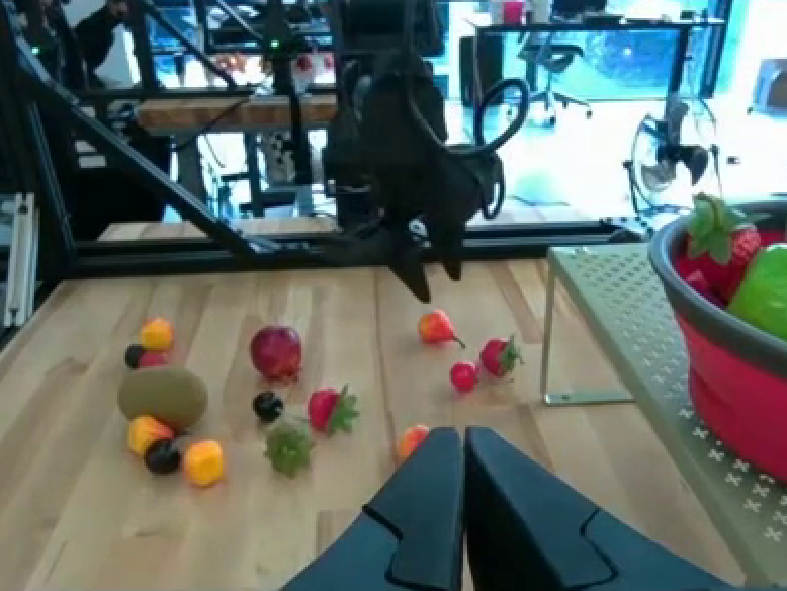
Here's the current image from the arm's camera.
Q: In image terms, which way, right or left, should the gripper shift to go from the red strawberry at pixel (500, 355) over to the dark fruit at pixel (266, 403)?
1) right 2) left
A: 2) left
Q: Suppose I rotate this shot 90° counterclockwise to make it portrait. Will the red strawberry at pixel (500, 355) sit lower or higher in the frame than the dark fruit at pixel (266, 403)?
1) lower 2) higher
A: 2) higher
